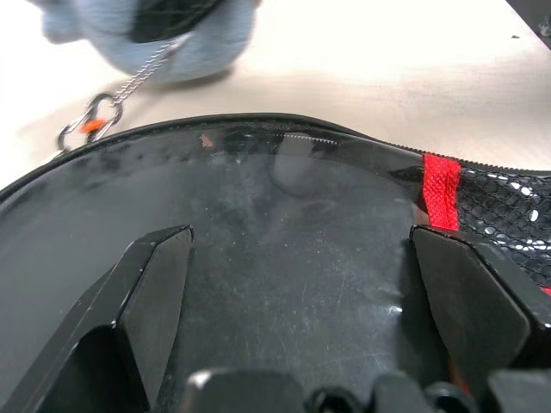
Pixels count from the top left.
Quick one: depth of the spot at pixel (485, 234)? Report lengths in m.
0.10 m
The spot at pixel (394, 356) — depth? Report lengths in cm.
9 cm
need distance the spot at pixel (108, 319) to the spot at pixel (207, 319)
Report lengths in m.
0.04 m
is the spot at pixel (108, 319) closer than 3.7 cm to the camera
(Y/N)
N
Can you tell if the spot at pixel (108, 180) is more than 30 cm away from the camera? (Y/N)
N
